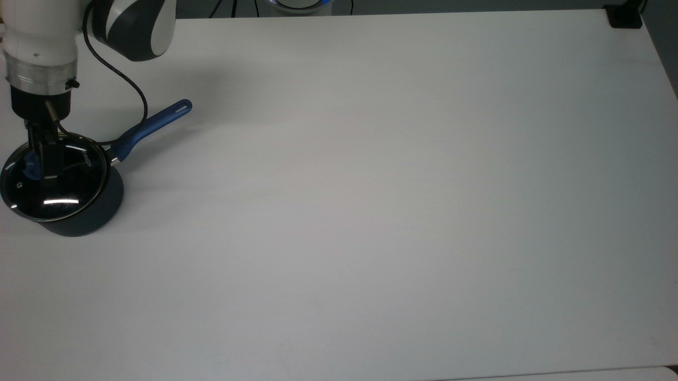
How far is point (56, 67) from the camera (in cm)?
62.3
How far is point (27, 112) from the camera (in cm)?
65.8
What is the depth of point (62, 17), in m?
0.58
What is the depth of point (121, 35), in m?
0.64
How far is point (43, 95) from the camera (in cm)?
67.3
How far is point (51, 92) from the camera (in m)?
0.64
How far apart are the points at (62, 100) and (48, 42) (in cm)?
10.1
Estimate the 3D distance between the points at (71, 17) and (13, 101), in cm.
16.0
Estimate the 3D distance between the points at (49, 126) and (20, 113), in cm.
3.8
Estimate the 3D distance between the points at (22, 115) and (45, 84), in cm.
7.1
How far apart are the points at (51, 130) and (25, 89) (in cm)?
7.6
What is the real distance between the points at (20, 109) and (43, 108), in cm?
3.0
